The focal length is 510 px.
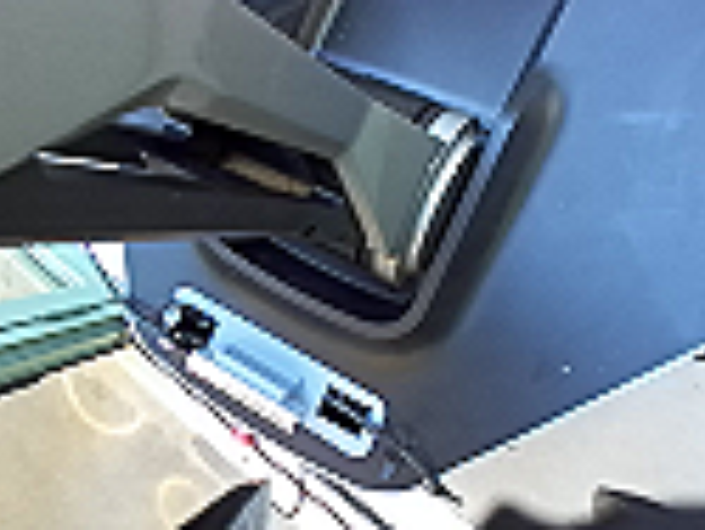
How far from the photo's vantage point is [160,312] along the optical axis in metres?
0.527

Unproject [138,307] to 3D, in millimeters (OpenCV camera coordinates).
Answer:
(-223, 44, 535)

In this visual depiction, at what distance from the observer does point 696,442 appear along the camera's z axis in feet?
1.923

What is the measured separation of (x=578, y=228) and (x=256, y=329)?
0.294m

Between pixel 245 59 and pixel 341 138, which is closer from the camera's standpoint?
pixel 245 59

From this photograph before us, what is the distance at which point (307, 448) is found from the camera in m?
0.475

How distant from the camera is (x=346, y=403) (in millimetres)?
445

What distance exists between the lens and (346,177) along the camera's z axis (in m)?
0.257

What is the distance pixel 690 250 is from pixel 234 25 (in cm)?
33.1

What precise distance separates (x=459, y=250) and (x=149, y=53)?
29.3 cm

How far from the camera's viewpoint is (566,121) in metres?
0.363

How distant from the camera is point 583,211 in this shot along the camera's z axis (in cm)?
35.9

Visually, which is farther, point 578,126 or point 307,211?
point 578,126

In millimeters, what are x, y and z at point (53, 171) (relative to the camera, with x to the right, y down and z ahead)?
(-73, -23, 126)

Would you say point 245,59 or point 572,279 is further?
point 572,279

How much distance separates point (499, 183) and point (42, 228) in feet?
1.025

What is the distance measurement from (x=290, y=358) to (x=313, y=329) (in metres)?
0.041

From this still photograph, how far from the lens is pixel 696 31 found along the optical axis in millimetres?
339

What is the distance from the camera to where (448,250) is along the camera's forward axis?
36.0 cm

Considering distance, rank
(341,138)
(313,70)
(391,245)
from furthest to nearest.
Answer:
(391,245) → (341,138) → (313,70)

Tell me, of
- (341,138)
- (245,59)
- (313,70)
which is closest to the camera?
(245,59)

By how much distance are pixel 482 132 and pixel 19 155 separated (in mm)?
299

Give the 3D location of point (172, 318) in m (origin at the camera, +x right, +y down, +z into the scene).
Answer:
(-0.183, 0.054, 0.519)
